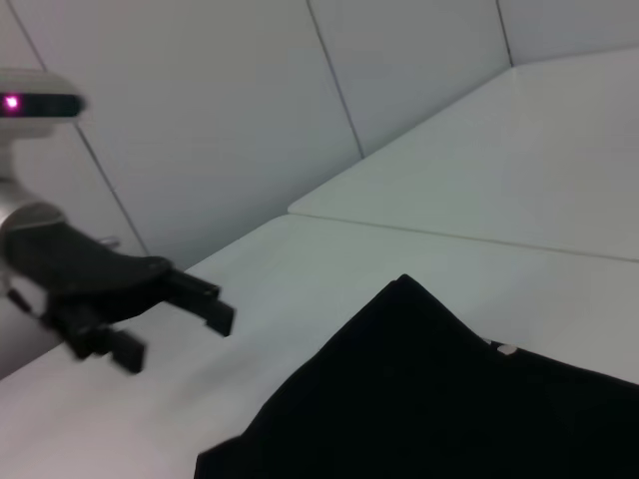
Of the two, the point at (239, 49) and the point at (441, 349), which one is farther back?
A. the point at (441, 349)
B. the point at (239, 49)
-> B
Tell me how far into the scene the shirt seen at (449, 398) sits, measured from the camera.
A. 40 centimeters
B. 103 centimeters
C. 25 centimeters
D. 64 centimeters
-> A
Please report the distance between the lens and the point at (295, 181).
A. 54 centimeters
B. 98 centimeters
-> B
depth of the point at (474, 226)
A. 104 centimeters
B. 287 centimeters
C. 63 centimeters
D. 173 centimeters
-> C
